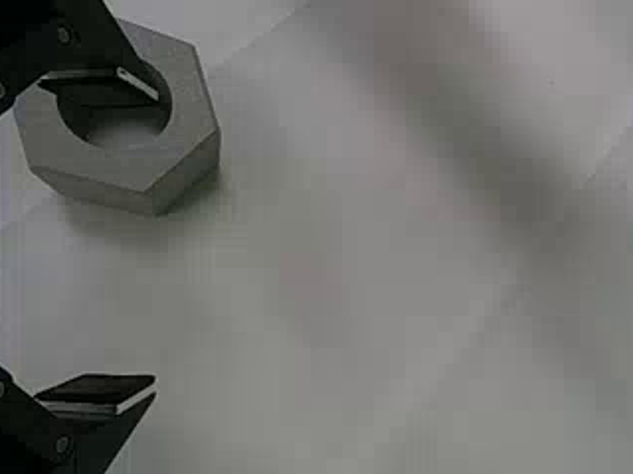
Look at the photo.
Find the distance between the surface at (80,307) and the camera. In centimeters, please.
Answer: 24.7
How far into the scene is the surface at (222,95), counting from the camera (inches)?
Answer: 11.4
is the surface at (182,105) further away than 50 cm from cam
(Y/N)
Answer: N
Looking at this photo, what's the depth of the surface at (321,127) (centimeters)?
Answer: 29.9
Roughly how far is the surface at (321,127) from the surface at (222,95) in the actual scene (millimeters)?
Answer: 68
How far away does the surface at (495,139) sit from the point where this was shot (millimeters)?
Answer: 330
